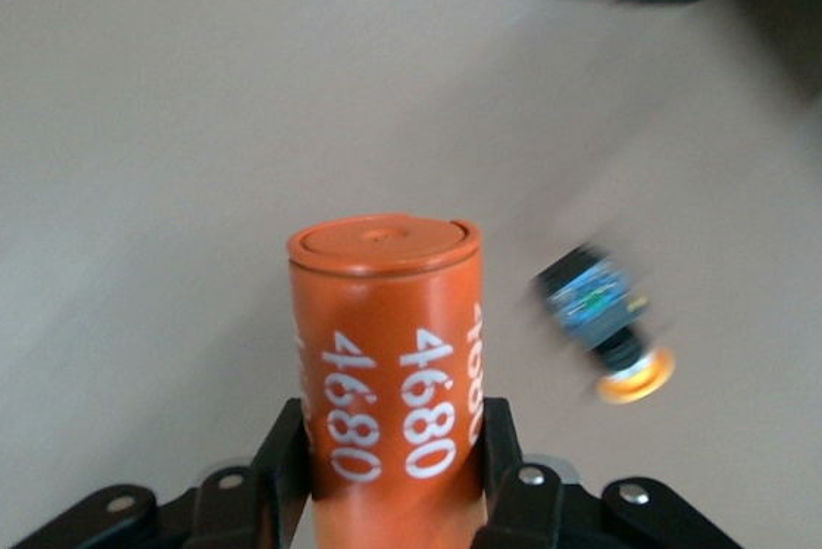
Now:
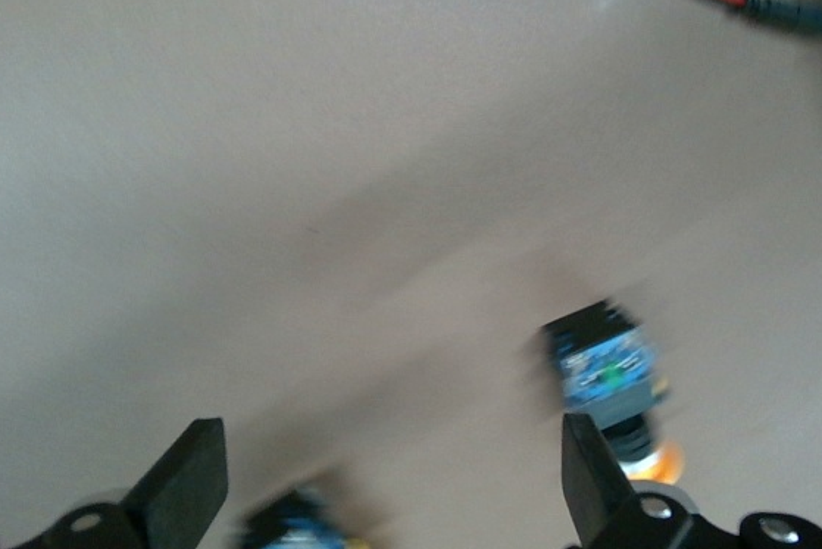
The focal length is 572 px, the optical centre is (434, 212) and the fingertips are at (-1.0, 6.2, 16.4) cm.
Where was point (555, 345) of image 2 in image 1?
[547, 288]
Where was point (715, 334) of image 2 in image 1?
[679, 250]
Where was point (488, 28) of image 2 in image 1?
[429, 64]
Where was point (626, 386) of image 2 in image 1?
[607, 306]
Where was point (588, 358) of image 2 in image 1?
[569, 291]
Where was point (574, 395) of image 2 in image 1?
[566, 323]
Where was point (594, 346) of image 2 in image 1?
[572, 280]
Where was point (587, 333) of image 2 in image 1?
[568, 271]
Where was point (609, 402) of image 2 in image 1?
[596, 322]
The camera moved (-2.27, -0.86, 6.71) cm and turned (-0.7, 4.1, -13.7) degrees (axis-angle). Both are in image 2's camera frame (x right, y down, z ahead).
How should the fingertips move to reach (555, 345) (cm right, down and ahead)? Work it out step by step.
Match in image 1: (547, 288)
Lens distortion: small
With the camera's turn undone = (547, 288) rotated by (0.7, -4.1, 13.7) degrees = (485, 300)
Disparity in x = 485 - 555 = -70 px
Pixels from centre = 485 - 434 = 51 px
Depth = (focal length × move right - pixels from centre × move ahead) / disparity = (572 × (-2.27) - 51 × 6.71) / (-70) = (-1298.44 - 342.21) / (-70) = -1640.65 / (-70) = 23.4 cm
Right of the camera = (x - centre x) × depth / focal length = (555 - 434) × 23.4 / 572 = 4.9 cm
Down from the camera = (y - centre y) × depth / focal length = (345 - 212) × 23.4 / 572 = 5.4 cm
Offset = (right, down, depth) - fingertips = (4.9, 5.4, 23.4) - (-1.0, 6.2, 16.4) = (5.9, -0.8, 7.0) cm
Would the fingertips close on that exact spot? no
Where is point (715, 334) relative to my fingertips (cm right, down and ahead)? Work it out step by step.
Match in image 1: (679, 250)
Lens distortion: small
With the camera's turn undone = (679, 250) rotated by (0.7, -4.1, 13.7) degrees = (617, 293)
Disparity in x = 617 - 715 = -98 px
Pixels from centre = 617 - 434 = 183 px
Depth = (focal length × move right - pixels from centre × move ahead) / disparity = (572 × (-2.27) - 183 × 6.71) / (-98) = (-1298.44 - 1227.93) / (-98) = -2526.37 / (-98) = 25.8 cm
Right of the camera ≈ 12.8 cm
Down from the camera ≈ 5.6 cm
Offset = (right, down, depth) - fingertips = (12.8, 5.6, 25.8) - (-1.0, 6.2, 16.4) = (13.8, -0.6, 9.4) cm
Would the fingertips close on that exact spot? no
